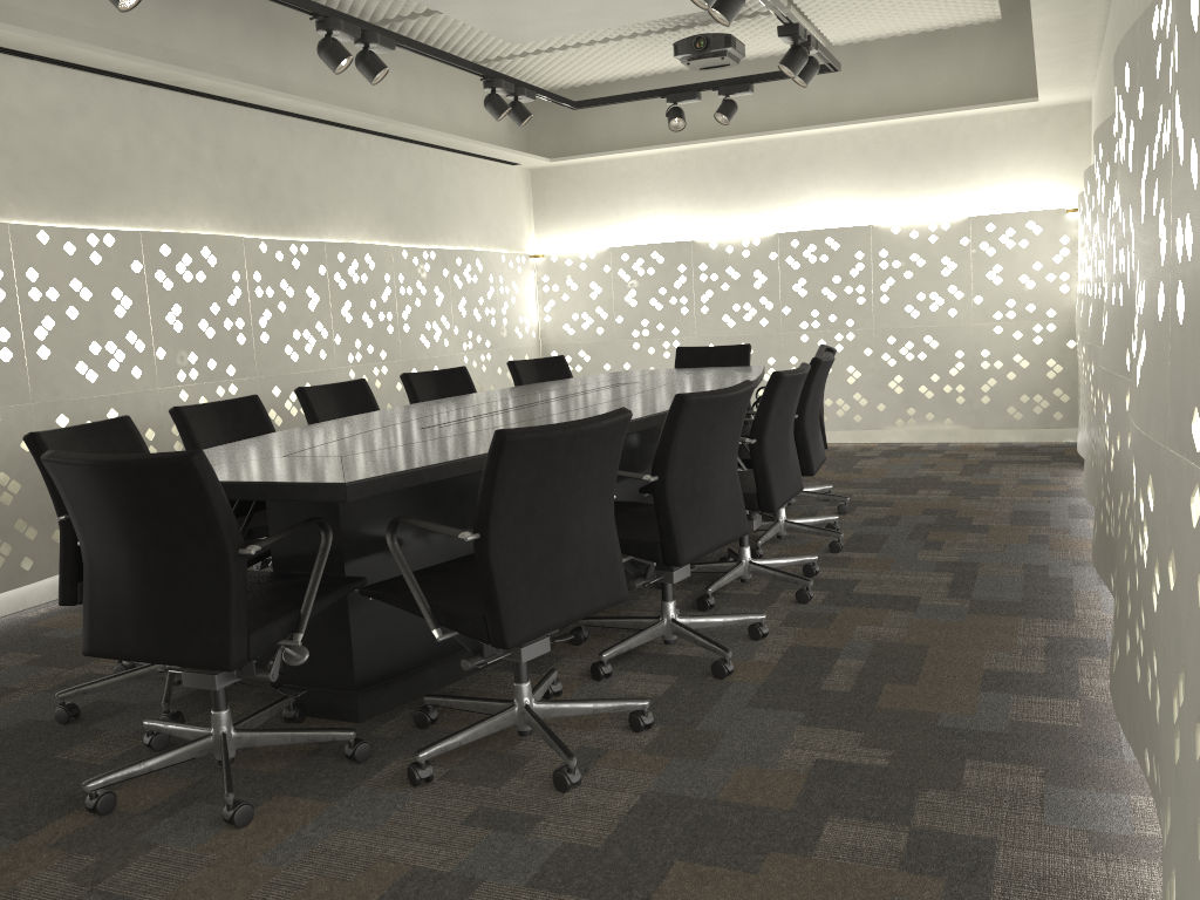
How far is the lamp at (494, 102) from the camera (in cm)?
486.5
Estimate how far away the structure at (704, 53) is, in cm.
562.7
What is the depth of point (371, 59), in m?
3.910
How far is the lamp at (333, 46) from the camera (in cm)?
377.0
